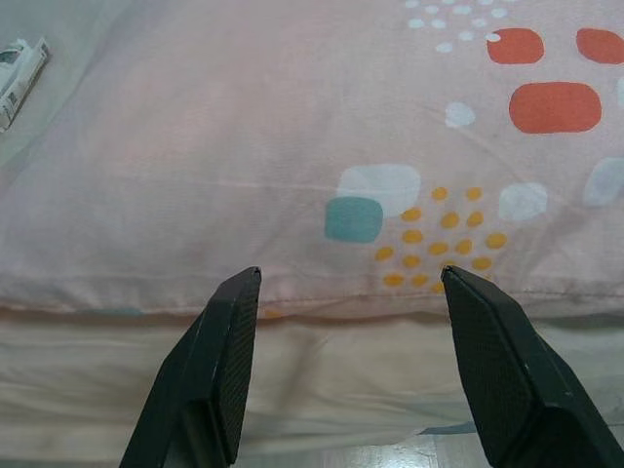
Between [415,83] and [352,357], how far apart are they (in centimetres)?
17.2

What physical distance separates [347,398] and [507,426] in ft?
0.763

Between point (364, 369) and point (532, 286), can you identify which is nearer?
point (532, 286)

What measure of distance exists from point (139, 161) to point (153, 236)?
3.6 centimetres

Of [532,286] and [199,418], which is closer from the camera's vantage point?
[199,418]

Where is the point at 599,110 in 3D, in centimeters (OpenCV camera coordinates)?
(12.9, -5.3, 17.7)

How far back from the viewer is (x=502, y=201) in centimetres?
17.5

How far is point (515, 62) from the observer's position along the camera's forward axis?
18.2cm

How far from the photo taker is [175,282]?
0.192 meters

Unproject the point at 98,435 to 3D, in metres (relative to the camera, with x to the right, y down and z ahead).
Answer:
(-0.168, 0.164, 0.310)

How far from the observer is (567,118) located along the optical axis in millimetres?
175

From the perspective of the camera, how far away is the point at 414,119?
0.175 metres

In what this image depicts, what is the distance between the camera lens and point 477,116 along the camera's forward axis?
175 mm

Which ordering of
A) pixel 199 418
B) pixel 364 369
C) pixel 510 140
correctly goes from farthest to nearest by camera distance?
pixel 364 369 → pixel 510 140 → pixel 199 418

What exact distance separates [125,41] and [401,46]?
155 mm

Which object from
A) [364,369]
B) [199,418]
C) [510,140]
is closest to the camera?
[199,418]

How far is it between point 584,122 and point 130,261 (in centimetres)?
21.6

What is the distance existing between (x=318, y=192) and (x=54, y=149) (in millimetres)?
135

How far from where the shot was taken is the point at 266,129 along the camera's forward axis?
0.179 metres

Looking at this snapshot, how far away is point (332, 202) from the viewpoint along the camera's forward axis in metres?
0.177

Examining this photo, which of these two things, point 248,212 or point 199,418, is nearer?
point 199,418

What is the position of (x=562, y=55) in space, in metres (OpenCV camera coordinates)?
(0.117, -0.081, 0.185)

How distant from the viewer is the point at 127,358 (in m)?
0.255
